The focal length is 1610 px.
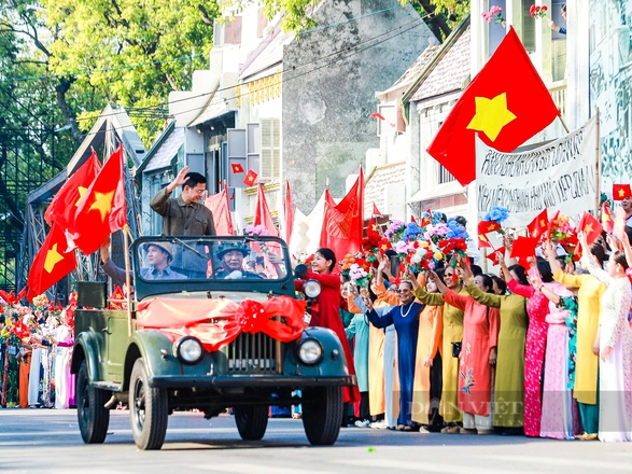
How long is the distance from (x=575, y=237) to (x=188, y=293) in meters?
4.04

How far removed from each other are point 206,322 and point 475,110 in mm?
6829

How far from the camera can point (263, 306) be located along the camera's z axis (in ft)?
46.7

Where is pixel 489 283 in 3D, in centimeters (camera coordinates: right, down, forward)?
(190, 51, 1764)

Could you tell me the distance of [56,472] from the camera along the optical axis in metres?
12.1

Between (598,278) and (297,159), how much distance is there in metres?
28.6

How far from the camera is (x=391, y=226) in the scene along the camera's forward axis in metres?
18.1

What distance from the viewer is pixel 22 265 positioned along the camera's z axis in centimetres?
5466

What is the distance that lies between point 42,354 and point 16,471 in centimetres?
2172

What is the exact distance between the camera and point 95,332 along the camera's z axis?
645 inches

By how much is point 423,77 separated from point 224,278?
21.7 m

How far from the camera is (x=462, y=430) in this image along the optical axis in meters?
17.8

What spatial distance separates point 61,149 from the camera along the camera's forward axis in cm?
6769

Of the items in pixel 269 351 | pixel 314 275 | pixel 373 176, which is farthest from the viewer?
pixel 373 176

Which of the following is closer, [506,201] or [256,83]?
[506,201]

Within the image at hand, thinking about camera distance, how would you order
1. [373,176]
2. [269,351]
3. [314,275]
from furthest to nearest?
[373,176], [314,275], [269,351]

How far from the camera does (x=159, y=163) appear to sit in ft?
180

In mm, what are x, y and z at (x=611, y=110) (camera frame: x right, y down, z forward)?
(4289, -1839, 23447)

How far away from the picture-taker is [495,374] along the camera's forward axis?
17.5 m

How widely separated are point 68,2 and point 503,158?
4356 centimetres

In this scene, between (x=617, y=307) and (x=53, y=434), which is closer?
(x=617, y=307)

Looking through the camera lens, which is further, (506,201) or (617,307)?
(506,201)

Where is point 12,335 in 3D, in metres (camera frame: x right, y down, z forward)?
(-6.68, 2.17, 35.40)
